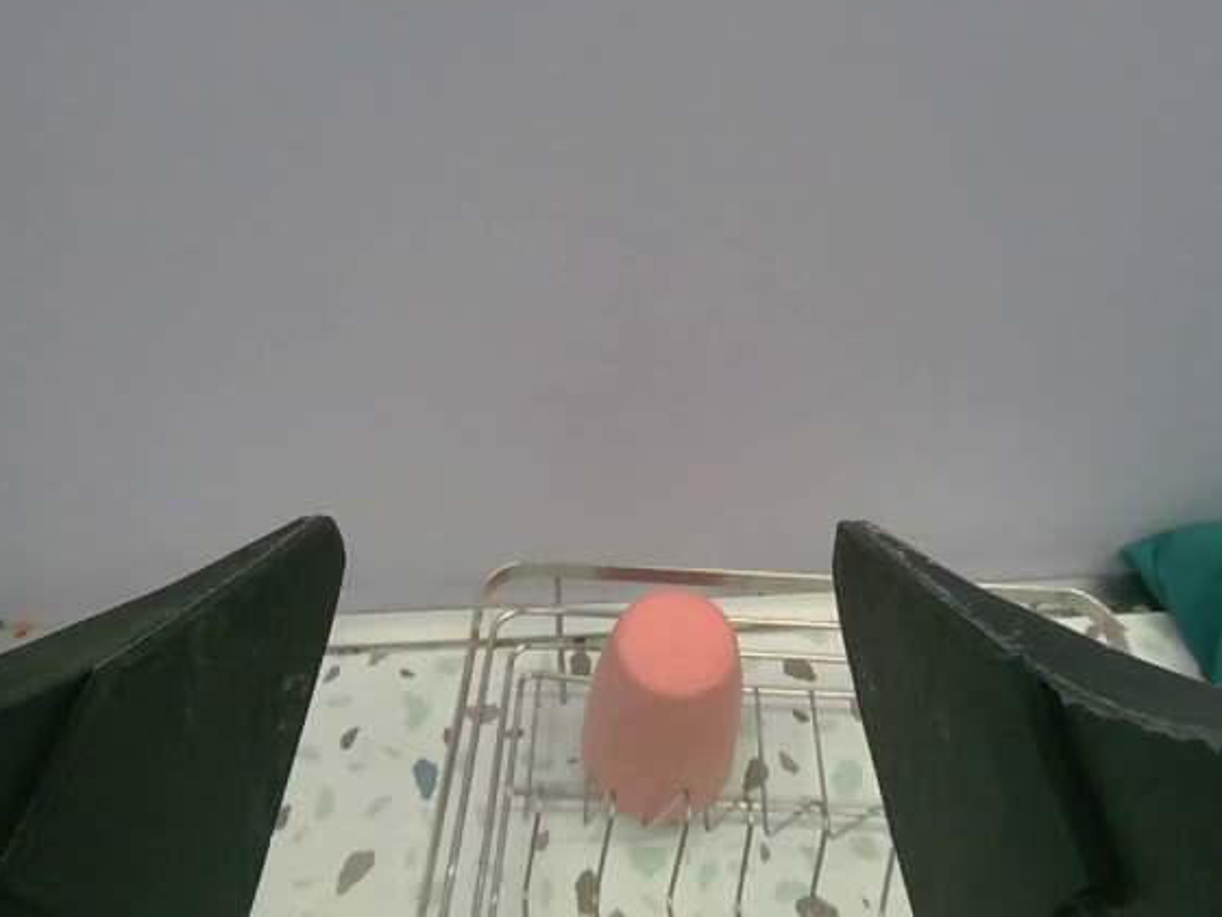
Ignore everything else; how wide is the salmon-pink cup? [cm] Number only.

6.8

